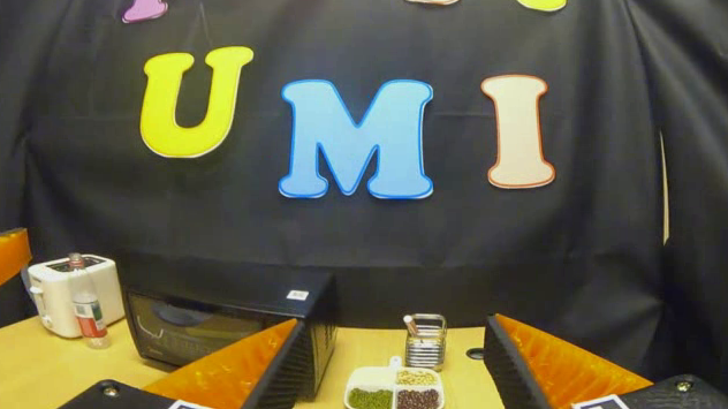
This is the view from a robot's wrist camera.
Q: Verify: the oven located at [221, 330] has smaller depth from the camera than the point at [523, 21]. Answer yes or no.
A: Yes
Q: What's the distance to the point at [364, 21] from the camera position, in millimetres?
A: I'd estimate 797 mm.
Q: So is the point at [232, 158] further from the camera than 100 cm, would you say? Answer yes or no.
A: No
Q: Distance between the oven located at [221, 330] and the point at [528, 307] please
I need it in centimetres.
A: Somewhere around 67.8 cm.
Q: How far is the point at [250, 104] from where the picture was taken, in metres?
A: 0.832 m.
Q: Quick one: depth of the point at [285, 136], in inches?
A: About 32.7 in.
